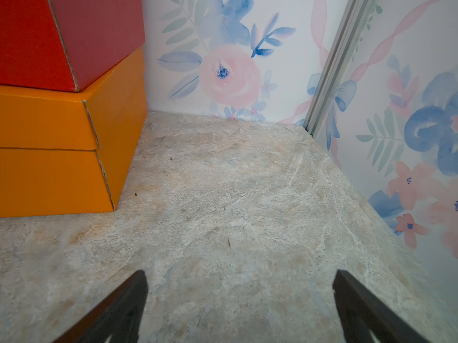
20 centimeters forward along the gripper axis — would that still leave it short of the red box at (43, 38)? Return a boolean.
False
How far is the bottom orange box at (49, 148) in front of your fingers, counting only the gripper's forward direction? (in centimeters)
Around 8.3 centimeters forward.
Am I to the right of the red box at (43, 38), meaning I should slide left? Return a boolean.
True
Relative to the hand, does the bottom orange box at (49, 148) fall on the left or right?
Pretty sure it's left.
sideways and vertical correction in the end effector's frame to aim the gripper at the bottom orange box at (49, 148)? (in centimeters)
The gripper should go 16.0 centimeters left and 3.4 centimeters up.
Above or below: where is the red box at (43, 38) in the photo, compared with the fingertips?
In the photo, the red box at (43, 38) is above the fingertips.
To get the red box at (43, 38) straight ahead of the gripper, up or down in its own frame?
For pointing at the red box at (43, 38), the required vertical shift in the gripper's own frame is up.
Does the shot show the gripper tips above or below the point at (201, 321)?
The gripper tips appear above the point at (201, 321) in the shot.
